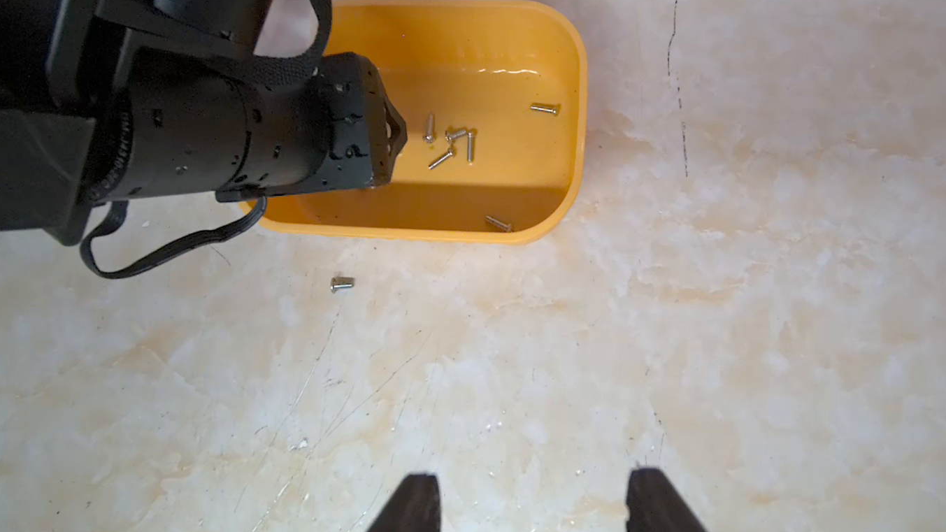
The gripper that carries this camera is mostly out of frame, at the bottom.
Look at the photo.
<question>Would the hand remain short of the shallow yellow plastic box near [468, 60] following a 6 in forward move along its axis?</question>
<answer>yes</answer>
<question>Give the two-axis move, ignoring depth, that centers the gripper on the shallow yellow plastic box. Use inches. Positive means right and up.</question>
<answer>-1.9, 1.6</answer>
